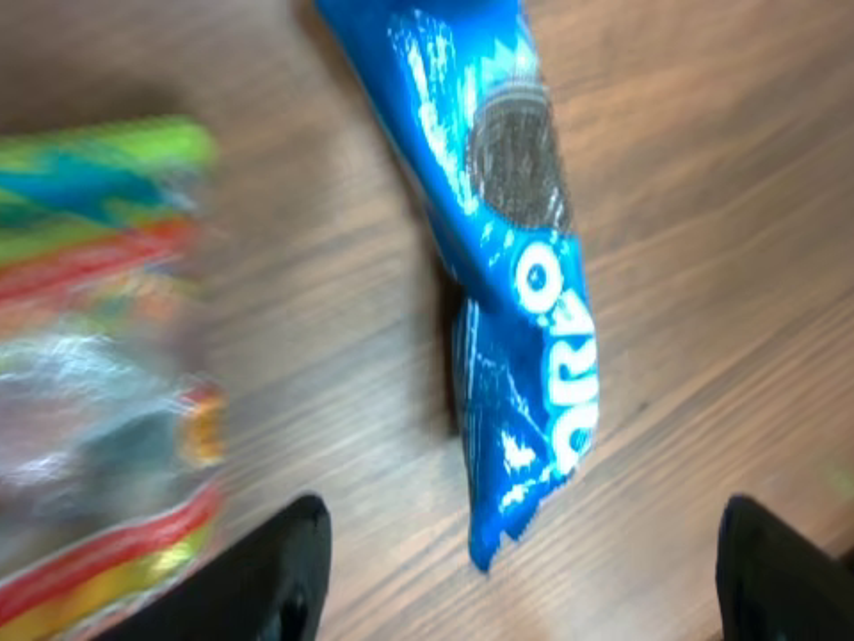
**Distance the end effector must still advance to come level with the blue Oreo pack seen at 440,52?**
7.7 centimeters in the pointing direction.

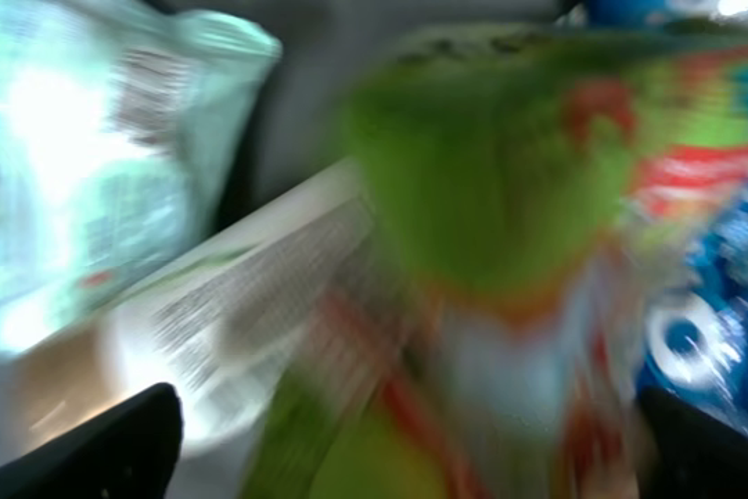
**Distance the end effector must still advance to come level with the pale mint-green crinkly packet seen at 107,89?**
5.1 centimeters in the pointing direction.

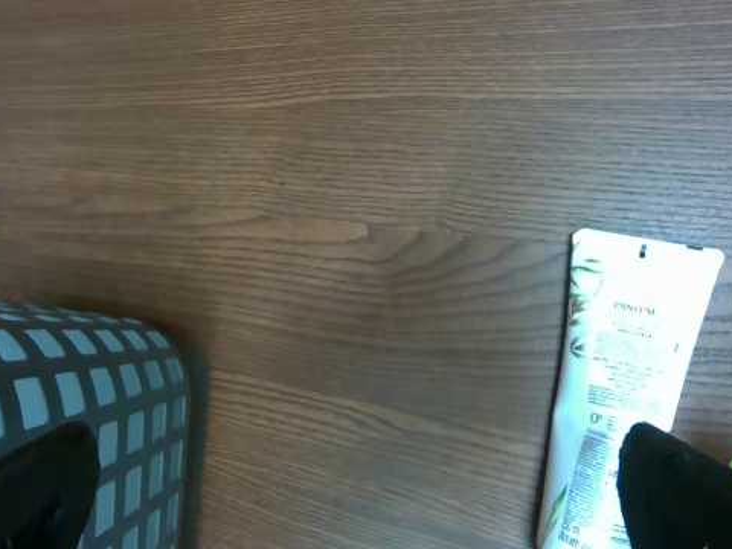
**Distance the end effector must still advance to come level with the white tube seen at 642,281?**
17.9 centimeters in the pointing direction.

